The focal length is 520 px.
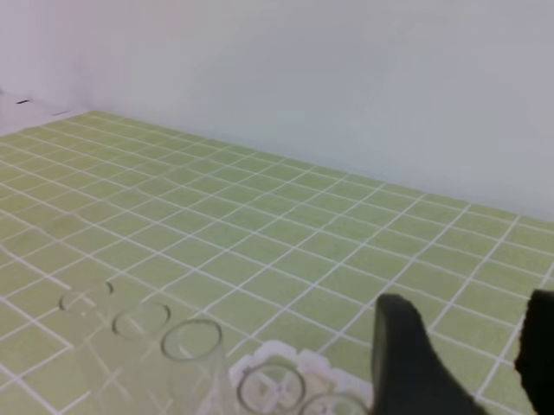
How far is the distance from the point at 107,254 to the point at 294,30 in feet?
1.07

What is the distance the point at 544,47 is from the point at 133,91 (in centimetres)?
58.2

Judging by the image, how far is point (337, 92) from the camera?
0.59 meters

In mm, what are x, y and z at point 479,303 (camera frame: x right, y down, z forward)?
(156, 59, 391)

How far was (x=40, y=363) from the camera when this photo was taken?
34.7 cm

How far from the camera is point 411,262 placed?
1.455 feet

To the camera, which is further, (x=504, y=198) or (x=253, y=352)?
(x=504, y=198)

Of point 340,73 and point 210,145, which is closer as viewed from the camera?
point 340,73

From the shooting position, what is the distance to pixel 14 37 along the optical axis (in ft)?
3.23

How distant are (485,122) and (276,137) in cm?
26.1

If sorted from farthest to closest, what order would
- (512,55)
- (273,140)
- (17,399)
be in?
(273,140), (512,55), (17,399)

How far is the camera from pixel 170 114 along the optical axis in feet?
2.60

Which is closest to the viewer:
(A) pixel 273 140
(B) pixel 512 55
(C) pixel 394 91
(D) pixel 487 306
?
(D) pixel 487 306

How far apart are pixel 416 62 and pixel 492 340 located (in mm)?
293

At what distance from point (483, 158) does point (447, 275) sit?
15.6 centimetres

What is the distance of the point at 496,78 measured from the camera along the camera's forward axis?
485 millimetres

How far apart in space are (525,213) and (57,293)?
1.394ft

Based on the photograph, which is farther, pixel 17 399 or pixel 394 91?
pixel 394 91

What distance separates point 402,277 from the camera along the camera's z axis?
16.68 inches

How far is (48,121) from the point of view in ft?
2.85

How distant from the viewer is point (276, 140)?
0.68m

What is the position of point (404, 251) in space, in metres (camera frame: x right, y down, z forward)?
(0.119, 0.025, 0.460)

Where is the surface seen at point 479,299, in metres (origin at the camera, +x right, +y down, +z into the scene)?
(0.157, 0.057, 0.394)
